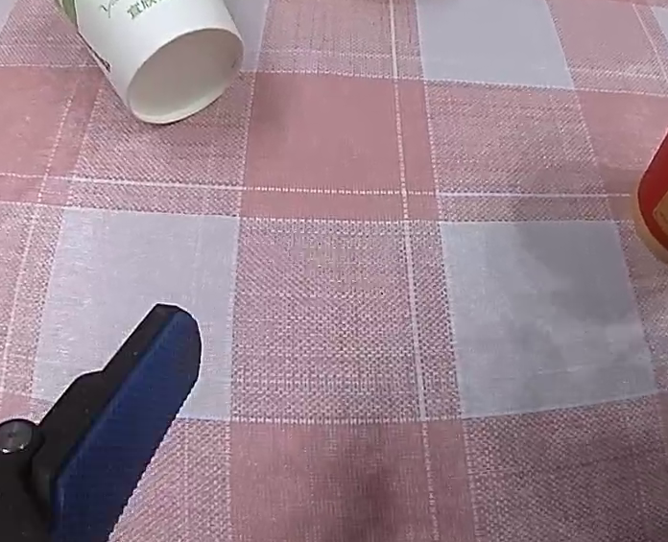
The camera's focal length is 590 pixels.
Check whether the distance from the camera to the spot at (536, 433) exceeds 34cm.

nope

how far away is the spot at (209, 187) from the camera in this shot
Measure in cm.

24.8

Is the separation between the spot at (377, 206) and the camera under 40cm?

yep

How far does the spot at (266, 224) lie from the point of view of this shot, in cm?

24.2

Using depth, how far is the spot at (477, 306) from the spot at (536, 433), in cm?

5.7

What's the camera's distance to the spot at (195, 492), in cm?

19.7

